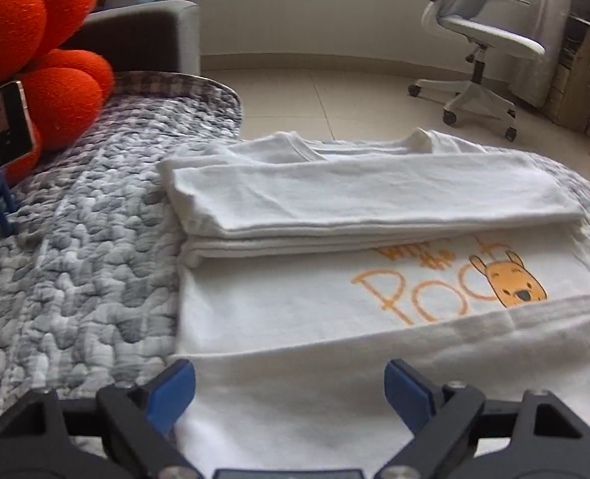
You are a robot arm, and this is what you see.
Please tell me the depth of the surface at (68, 368) as seen from the camera. [centimeters] Number only.
17.4

the depth at the grey quilted bed at (66, 250)? [centimeters] Number only.
24.3

Range to the surface at (453, 19)? [centimeters] Number only.
134.2

Estimate depth: the white T-shirt at (345, 285). [centimeters] Number only.
22.5

Work out how far the surface at (440, 118) is from the camera's viewpoint. [centimeters] Number only.
157.2

